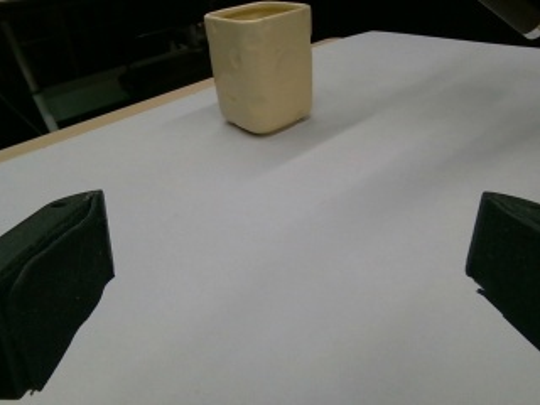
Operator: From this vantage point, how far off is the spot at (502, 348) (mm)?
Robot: 176
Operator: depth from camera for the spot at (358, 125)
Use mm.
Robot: 380
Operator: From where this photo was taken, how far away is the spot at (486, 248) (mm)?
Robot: 86
